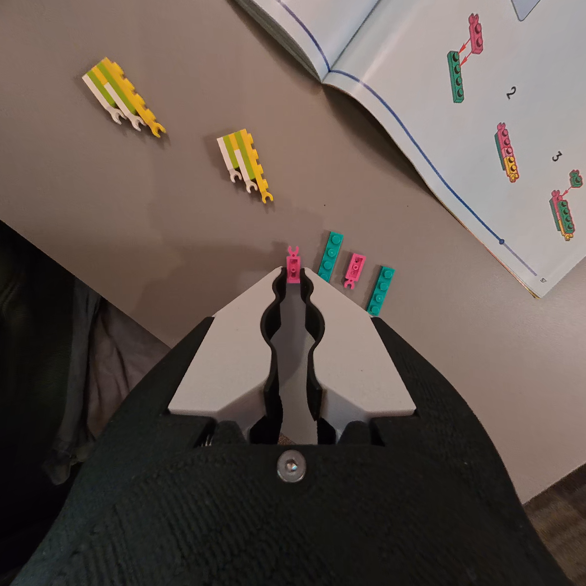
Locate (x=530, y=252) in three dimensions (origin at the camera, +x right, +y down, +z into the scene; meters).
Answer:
(0.151, -0.025, 0.158)

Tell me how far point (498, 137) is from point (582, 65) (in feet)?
0.170

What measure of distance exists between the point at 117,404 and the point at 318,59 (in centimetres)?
35.1

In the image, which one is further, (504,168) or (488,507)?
(504,168)

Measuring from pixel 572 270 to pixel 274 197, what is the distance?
7.77 inches

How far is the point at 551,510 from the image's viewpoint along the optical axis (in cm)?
113.0

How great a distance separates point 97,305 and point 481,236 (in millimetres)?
377

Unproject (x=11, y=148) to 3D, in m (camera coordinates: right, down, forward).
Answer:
(-0.155, -0.079, 0.139)

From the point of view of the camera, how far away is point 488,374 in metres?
0.181

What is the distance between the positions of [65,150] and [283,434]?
0.228m

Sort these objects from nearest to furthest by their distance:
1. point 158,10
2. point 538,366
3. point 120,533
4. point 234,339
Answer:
point 120,533, point 234,339, point 158,10, point 538,366

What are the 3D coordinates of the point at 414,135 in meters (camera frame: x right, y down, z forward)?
(0.064, -0.083, 0.131)

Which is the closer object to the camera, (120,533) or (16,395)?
(120,533)

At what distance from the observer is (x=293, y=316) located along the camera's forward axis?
16.7cm

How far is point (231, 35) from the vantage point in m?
0.128

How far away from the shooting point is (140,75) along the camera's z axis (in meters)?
0.131

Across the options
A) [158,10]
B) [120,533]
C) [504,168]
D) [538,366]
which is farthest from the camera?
[538,366]

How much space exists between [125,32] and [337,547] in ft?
0.698

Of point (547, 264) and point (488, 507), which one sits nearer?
point (488, 507)

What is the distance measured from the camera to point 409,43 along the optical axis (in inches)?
4.64

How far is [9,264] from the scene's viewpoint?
19.6 centimetres

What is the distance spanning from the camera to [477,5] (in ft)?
0.373

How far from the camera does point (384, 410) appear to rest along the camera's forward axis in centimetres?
6.4
